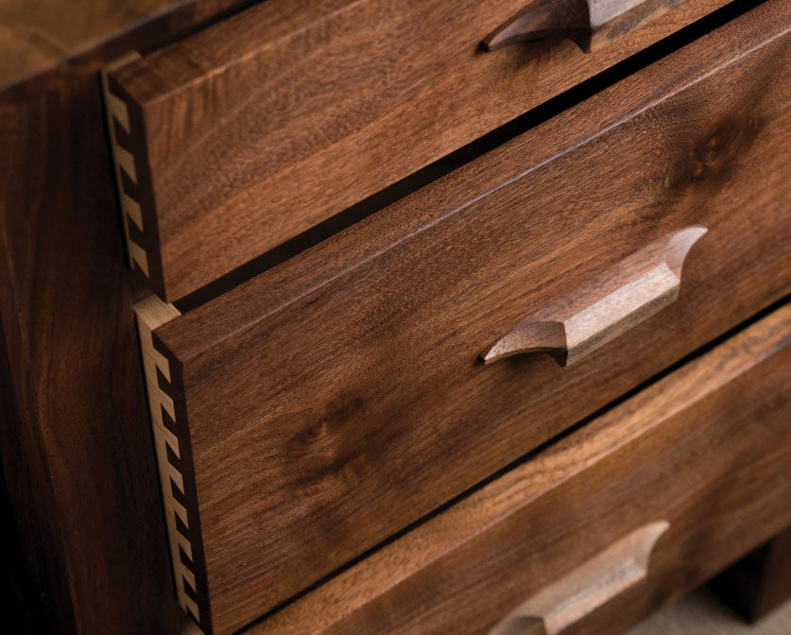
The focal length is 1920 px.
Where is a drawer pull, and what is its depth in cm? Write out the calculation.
Location: (603, 304)
Endpoints: (486, 363), (705, 232)
Size in the image = √((705 − 486)² + (363 − 232)²) = 255 px
Real size ≈ 12.5 cm
Depth = focal length × real size ÷ size in the image = 1920 × 12.5 ÷ 255 = 94.1 cm
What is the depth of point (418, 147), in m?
0.823
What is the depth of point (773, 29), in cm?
89.8
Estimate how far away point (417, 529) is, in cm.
100.5
